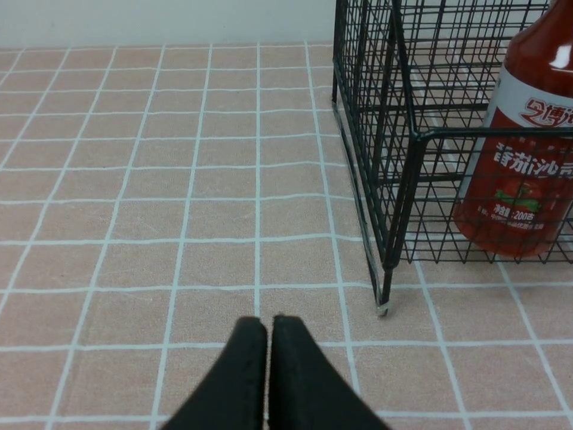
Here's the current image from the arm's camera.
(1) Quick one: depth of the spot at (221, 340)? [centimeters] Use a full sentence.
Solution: The depth of the spot at (221, 340) is 28.6 cm.
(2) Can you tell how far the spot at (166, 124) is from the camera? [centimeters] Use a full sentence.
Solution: From the lens, the spot at (166, 124) is about 45.0 cm away.
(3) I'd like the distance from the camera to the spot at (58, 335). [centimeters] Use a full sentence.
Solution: The camera sees the spot at (58, 335) at a depth of 28.5 cm.
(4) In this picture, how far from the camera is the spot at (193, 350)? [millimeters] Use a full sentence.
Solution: Along the camera's viewing axis, the spot at (193, 350) is 281 mm out.
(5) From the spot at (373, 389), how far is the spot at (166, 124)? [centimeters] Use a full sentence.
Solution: The vector from the spot at (373, 389) to the spot at (166, 124) has a length of 28.4 cm.
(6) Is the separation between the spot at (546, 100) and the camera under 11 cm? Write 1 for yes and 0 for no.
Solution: 0
